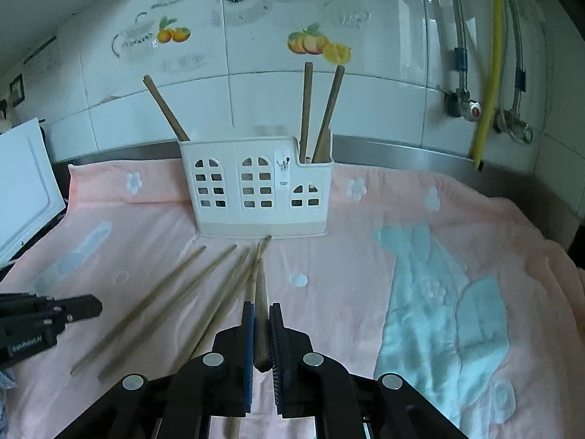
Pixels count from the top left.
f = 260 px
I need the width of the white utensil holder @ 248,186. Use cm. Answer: ~18.6 centimetres
